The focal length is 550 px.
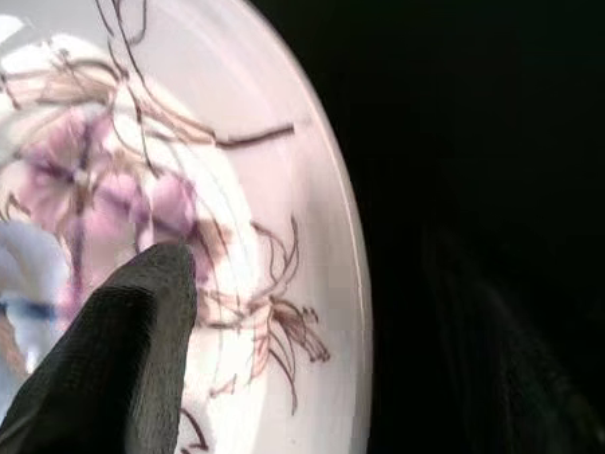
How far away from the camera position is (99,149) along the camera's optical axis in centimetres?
13.7

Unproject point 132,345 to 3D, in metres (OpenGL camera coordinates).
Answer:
(-0.022, -0.015, -0.069)

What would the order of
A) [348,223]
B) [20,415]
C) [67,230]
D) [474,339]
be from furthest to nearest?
1. [67,230]
2. [348,223]
3. [474,339]
4. [20,415]

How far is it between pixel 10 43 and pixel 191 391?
0.104m

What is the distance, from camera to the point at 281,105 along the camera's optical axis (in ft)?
0.390

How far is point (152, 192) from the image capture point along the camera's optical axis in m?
0.131

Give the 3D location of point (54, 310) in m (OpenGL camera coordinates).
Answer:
(-0.063, -0.021, -0.134)

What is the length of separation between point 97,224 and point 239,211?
1.60 inches

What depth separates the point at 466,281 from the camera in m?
0.086

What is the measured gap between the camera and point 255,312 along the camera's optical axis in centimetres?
12.0

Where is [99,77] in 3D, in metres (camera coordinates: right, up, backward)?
(-0.052, 0.039, -0.136)

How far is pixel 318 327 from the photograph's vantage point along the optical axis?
0.112m

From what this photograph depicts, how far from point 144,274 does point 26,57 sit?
0.091 meters

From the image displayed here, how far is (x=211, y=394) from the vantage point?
0.397ft

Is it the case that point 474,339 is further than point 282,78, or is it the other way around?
point 282,78

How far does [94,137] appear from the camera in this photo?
13.8 cm

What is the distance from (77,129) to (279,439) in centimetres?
9.3

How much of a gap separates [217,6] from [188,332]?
0.072m

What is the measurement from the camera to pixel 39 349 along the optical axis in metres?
0.133

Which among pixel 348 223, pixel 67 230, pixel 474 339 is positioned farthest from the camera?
pixel 67 230

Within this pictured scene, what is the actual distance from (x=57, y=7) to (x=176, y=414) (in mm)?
104

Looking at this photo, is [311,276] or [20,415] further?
[311,276]
